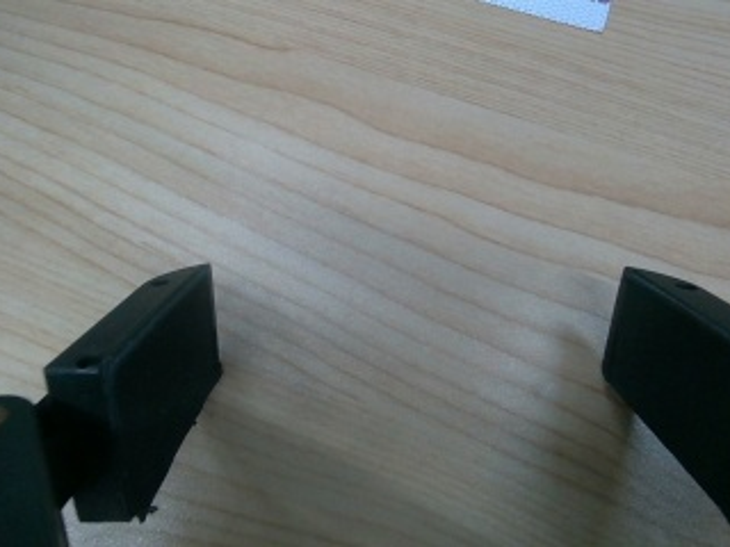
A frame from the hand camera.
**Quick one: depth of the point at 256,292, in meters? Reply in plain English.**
0.114 m.

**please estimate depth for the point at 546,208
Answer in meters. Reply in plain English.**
0.125 m from the camera.

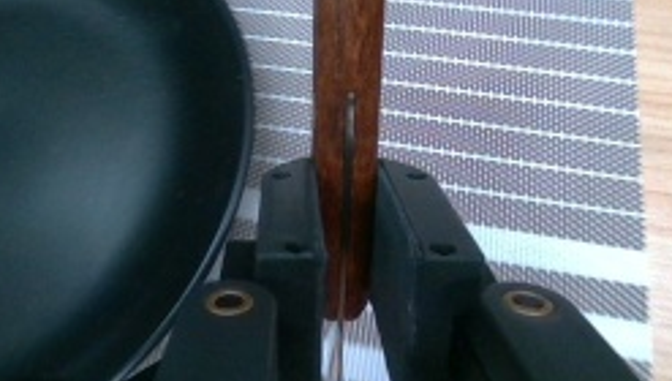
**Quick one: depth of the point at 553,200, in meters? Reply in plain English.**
0.200 m.

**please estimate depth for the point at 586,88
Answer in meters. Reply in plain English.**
0.216 m from the camera.

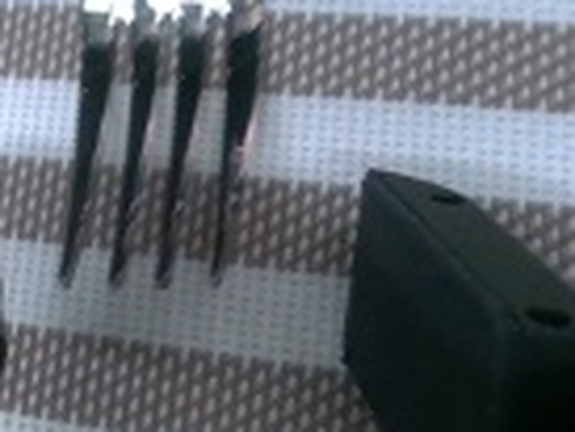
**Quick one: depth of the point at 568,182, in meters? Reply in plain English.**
0.118 m.

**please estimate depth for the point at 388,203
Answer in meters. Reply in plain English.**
0.092 m from the camera.

